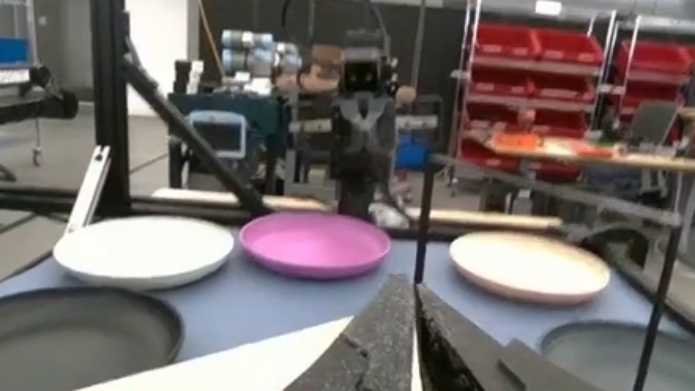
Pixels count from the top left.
How far away does point [386, 223] sit from the point where this was shot?
A. 303.9 centimetres
B. 77.0 centimetres
C. 604.0 centimetres
D. 153.0 centimetres
Answer: B
What's the camera's distance to point [550, 101]?
A. 404.8 centimetres
B. 184.7 centimetres
Answer: A
Where along the depth axis is point [235, 43], counting from the camera?
A. 416.0 centimetres
B. 639.8 centimetres
C. 270.5 centimetres
Answer: C
camera distance: point [303, 284] less than point [380, 242]?
A. No
B. Yes
Answer: B
